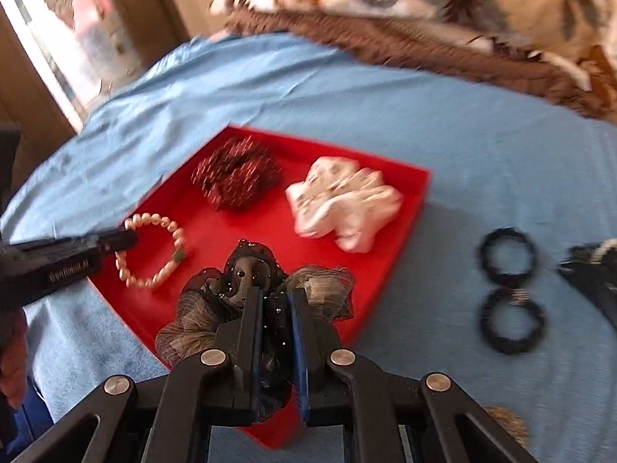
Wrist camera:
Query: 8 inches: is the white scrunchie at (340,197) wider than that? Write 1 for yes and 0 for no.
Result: 0
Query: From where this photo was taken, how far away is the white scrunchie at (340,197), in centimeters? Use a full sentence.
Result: The white scrunchie at (340,197) is at a depth of 22.3 centimeters.
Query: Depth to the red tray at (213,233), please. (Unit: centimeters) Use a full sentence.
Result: From the lens, the red tray at (213,233) is about 28.8 centimeters away.
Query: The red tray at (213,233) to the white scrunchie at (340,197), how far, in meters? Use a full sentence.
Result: As the crow flies, the red tray at (213,233) to the white scrunchie at (340,197) is 0.126 meters.
